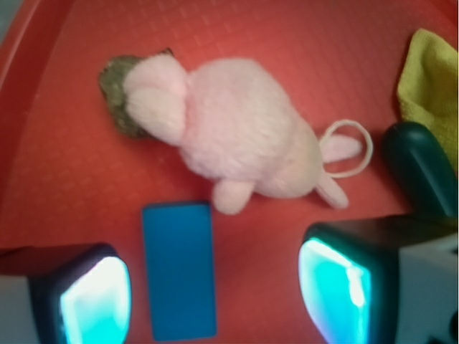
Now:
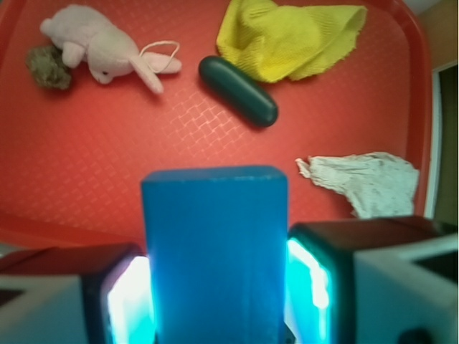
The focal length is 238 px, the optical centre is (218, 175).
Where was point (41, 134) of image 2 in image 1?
[107, 200]
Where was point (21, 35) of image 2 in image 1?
[82, 17]
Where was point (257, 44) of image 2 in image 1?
out of view
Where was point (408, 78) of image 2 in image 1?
out of view
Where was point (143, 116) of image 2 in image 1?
hidden
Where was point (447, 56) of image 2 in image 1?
out of view
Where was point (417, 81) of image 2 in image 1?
out of view
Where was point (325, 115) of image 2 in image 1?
out of view
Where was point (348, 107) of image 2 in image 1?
out of view
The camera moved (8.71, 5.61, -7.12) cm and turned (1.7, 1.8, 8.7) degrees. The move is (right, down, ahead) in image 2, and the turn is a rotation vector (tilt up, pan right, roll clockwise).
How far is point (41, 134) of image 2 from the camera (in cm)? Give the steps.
Same point in image 1: (107, 200)
Lens distortion: too large to triangulate
Estimated depth ≈ 18.0 cm
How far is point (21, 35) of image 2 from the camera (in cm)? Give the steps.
Same point in image 1: (82, 17)
Lens distortion: too large to triangulate
Estimated depth ≈ 17.8 cm
